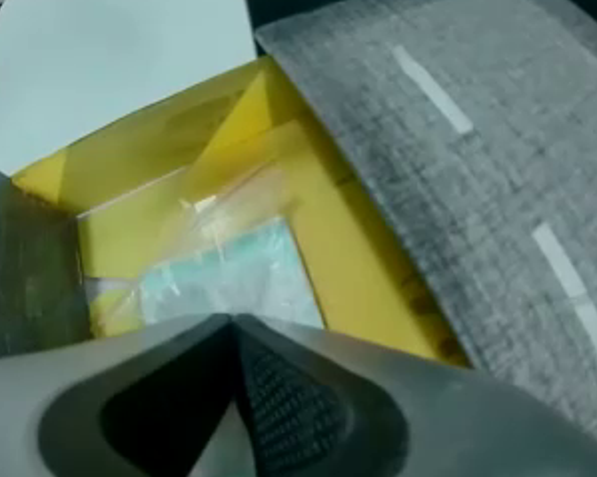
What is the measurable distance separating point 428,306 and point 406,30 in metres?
0.099

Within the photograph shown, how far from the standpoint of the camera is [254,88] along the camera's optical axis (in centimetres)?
11.0

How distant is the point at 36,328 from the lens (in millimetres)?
88

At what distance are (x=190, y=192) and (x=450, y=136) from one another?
106 millimetres

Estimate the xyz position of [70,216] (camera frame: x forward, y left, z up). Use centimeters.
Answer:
(12.6, 11.3, 0.6)

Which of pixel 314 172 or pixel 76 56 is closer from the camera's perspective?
pixel 314 172

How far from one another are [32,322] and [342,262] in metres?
0.120

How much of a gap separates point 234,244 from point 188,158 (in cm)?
4.6

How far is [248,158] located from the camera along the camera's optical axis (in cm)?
13.5

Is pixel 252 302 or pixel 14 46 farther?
pixel 14 46

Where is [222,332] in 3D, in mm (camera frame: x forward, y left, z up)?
(108, 26, -34)

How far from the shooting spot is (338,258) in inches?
4.82

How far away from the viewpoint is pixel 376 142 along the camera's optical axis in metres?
0.074

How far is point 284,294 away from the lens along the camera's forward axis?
118 mm

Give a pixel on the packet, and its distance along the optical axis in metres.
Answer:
(214,270), 0.120 metres

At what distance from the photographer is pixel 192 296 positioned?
0.117m

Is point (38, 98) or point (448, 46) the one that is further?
point (38, 98)

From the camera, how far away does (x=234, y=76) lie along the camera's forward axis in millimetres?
99
